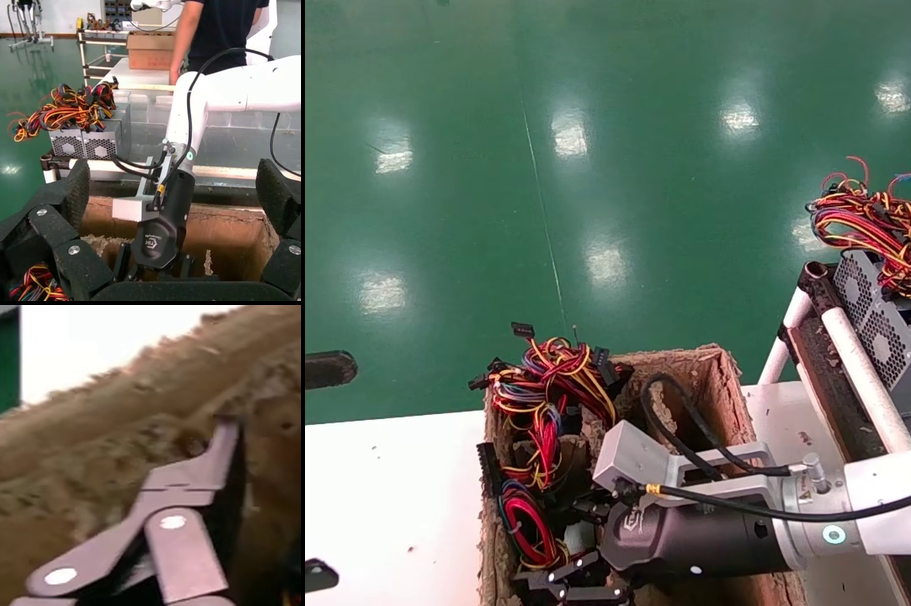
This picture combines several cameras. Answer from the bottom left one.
- Roughly how far is the point at (206, 471) from the point at (224, 437) in the actual scene? A rough figure will do.
- 2 centimetres
- What depth would a depth sensor at the camera report for the point at (224, 437)? A rough figure will do.
- 15 centimetres
- From the camera's viewpoint, is the point at (149, 556) closer in than the point at (175, 446)?
- yes
- Which has the larger depth value, the point at (206, 471) or the point at (45, 418)?
- the point at (45, 418)
- distance from camera to the point at (185, 505)? A rough figure will do.
- 13 centimetres
- Please report the distance between the lens and the point at (182, 590). A rough figure will do.
- 10 centimetres
